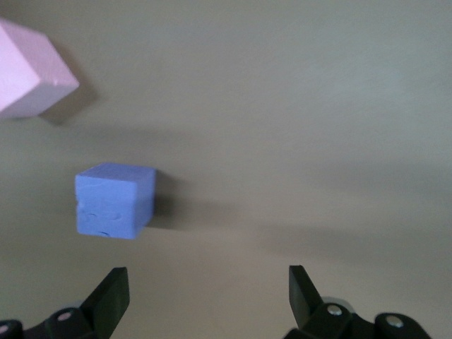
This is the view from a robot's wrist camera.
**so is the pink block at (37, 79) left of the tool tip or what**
yes

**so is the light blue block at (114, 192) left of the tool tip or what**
yes

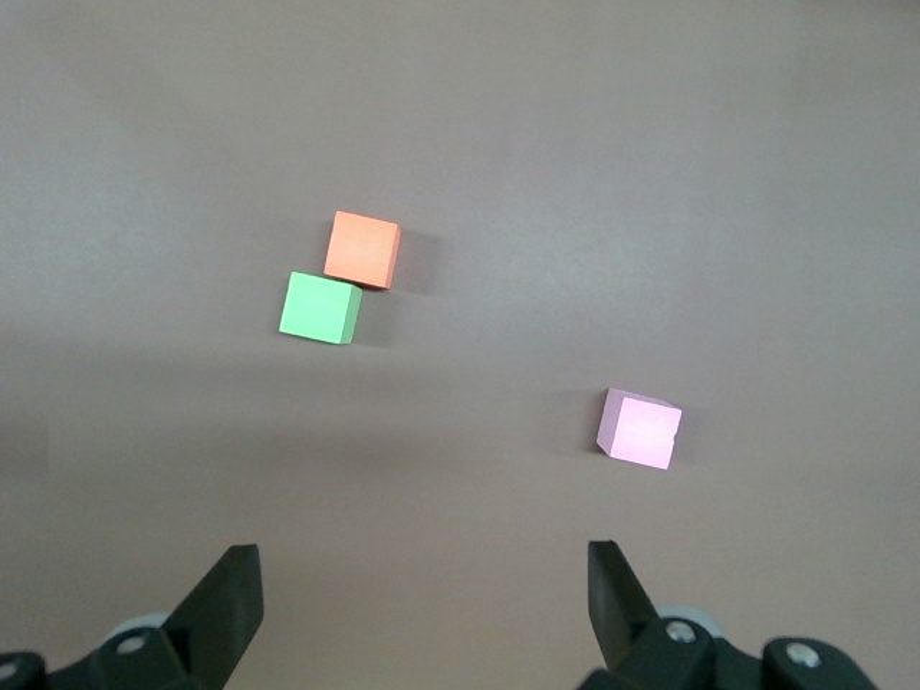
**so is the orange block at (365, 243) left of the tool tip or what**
yes

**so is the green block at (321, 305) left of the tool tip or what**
yes

